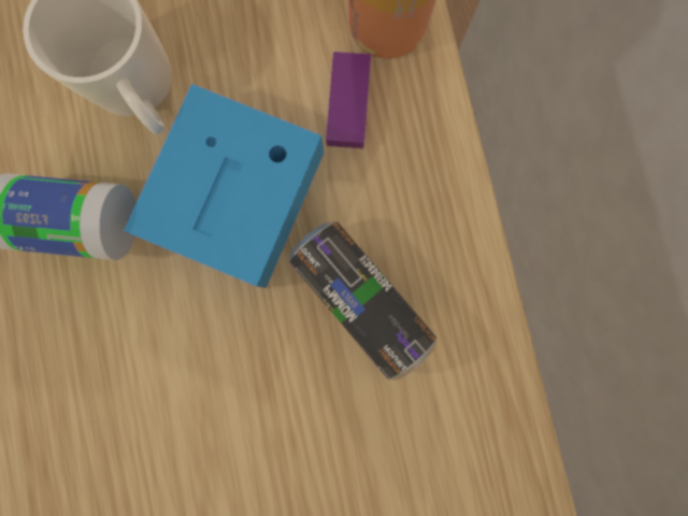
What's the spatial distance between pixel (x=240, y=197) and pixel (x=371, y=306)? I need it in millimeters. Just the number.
138
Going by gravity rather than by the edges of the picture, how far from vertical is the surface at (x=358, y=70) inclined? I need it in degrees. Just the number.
90
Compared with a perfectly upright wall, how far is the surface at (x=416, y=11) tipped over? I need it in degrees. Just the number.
0
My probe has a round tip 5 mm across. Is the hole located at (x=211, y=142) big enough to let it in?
Yep
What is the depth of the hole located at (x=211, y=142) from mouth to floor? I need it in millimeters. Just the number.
5
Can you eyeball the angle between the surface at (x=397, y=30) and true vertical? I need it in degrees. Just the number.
0
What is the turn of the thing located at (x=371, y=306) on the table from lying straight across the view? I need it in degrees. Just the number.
50
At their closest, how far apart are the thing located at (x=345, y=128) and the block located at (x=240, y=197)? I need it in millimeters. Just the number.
6
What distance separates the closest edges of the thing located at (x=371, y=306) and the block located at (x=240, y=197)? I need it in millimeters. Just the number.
12
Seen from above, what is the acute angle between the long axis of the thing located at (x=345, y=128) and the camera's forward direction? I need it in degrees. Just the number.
9
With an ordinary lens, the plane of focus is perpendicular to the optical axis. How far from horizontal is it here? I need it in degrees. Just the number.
6
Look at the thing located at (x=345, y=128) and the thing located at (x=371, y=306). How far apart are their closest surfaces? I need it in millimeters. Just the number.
74
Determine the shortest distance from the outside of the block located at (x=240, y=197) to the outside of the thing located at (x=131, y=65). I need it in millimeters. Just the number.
8
